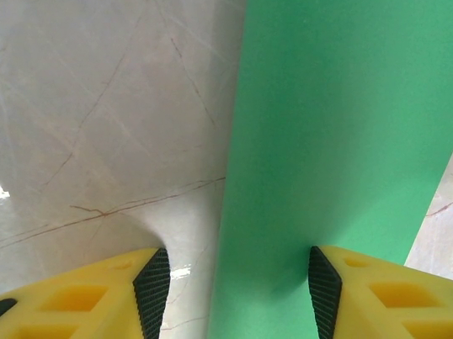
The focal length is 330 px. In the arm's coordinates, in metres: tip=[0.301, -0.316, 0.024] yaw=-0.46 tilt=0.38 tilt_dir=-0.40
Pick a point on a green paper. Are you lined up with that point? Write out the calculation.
Green paper: at (372, 32)
Going straight down, the gripper lands at: (233, 257)
Gap right in the image ≈ 0.036 m
Gap up in the image ≈ 0.060 m
Image right, in the arm's axes = (cos(yaw), sin(yaw)) = (cos(-0.46), sin(-0.46)) = (0.896, -0.444)
Image up, in the arm's axes = (-sin(yaw), cos(yaw)) = (0.444, 0.896)
Move = gap right · image right + gap up · image up = 0.036 · (0.896, -0.444) + 0.060 · (0.444, 0.896) = (0.059, 0.038) m
Goal = tip + move = (0.301, -0.316) + (0.059, 0.038) = (0.360, -0.278) m
Length of the move = √(0.059² + 0.038²) = 0.070 m
Lined up (within 0.02 m)? 0.070 ≥ 0.02, so no
